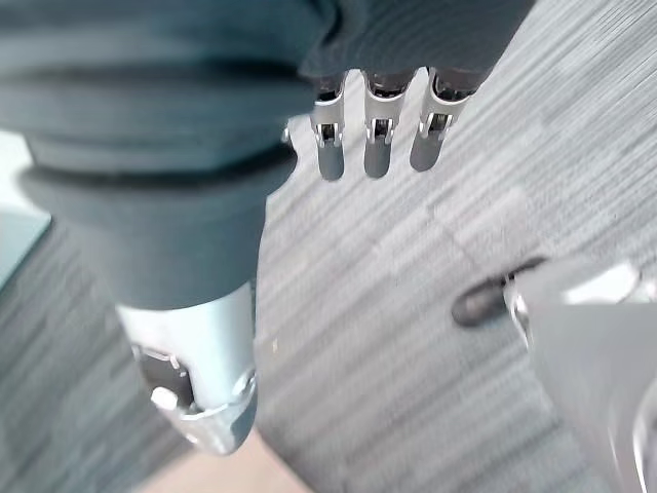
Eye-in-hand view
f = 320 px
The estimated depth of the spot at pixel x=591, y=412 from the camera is 8in.
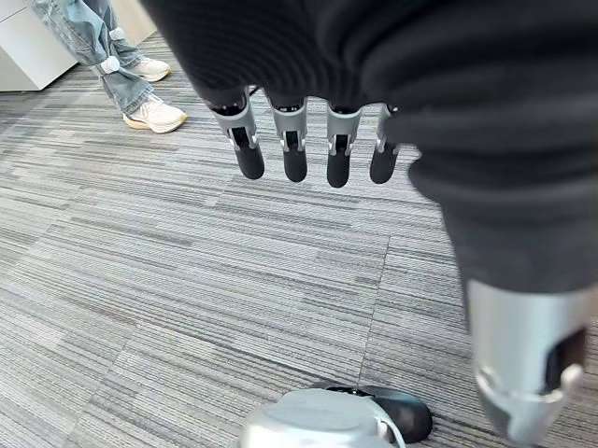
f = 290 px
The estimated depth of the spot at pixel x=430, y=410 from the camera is 15in.
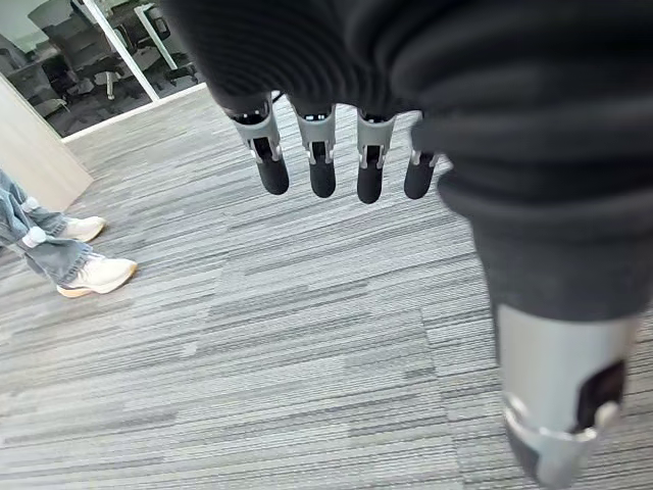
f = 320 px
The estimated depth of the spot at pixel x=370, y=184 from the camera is 7in.
